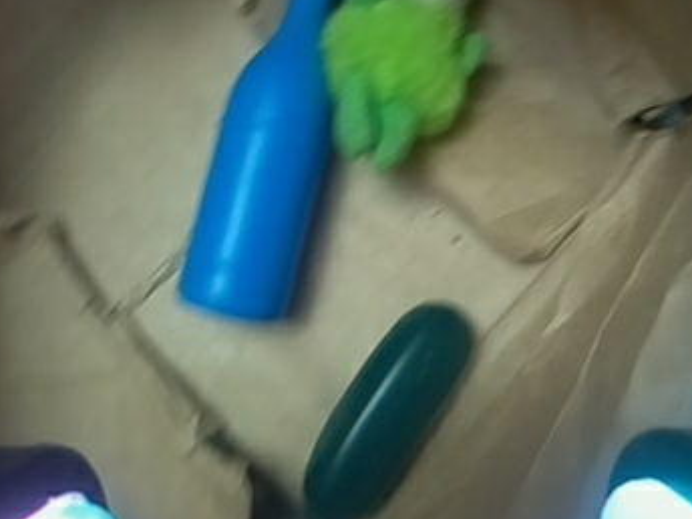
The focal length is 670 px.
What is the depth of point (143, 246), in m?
0.219
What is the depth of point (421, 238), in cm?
21.1
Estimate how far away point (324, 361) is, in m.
0.212
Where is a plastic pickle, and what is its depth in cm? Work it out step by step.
Pixel: (389, 411)
Endpoints: (344, 390), (425, 440)
Size in pixels = √((425 − 344)² + (440 − 390)²) = 95 px
Physical size ≈ 2.8 cm
Depth = focal length × physical size ÷ size in pixels = 670 × 2.8 ÷ 95 = 19.7 cm
